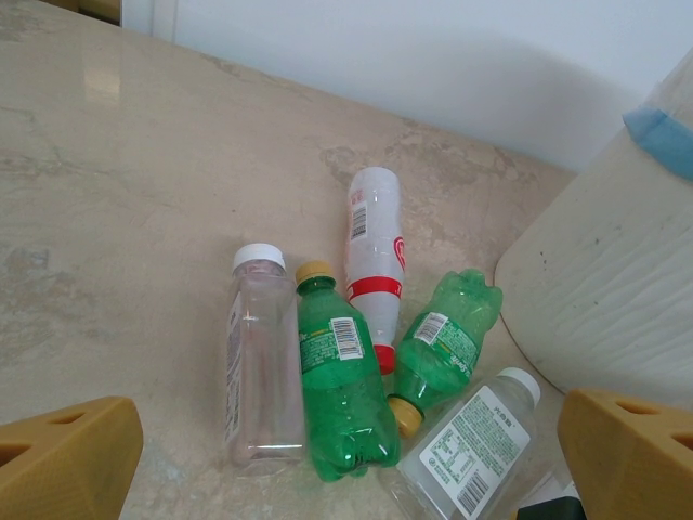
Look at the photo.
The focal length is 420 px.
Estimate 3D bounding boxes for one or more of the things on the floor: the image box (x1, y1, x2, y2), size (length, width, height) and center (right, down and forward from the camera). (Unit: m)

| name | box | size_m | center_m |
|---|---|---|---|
| white plastic bottle | [224, 244, 305, 476] | [0.156, 0.041, 0.064] | [-0.063, 0.064, 0.294] |

